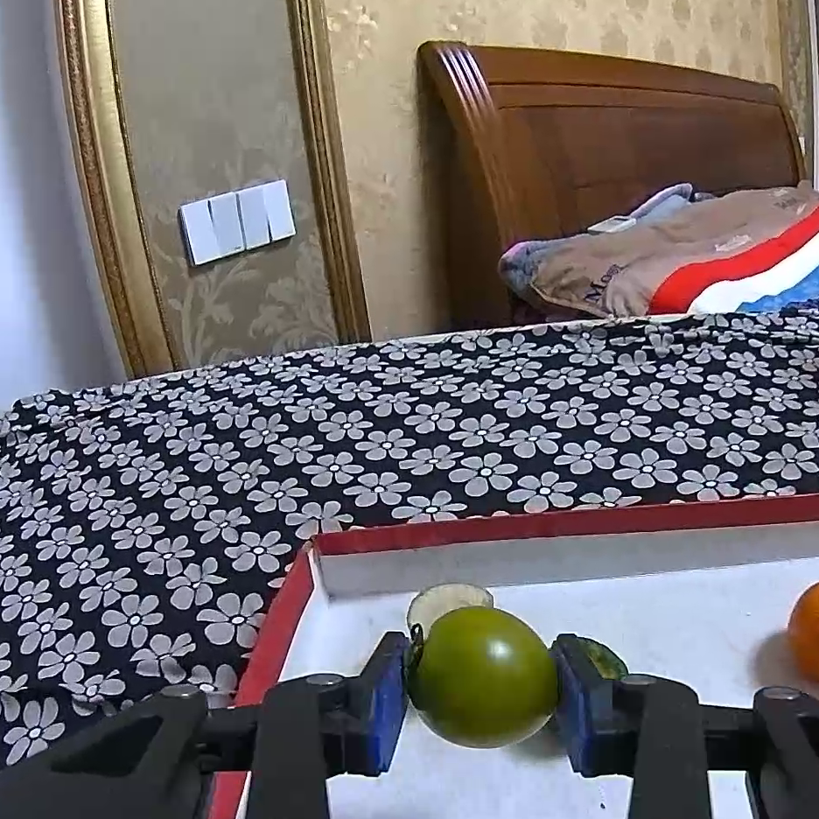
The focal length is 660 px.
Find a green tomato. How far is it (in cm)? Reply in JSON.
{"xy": [484, 684], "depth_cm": 12.8}
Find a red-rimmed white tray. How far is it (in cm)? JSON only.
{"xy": [688, 590], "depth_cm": 27.6}
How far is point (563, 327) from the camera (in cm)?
55.0
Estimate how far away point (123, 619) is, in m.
0.294
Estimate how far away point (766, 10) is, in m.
1.860
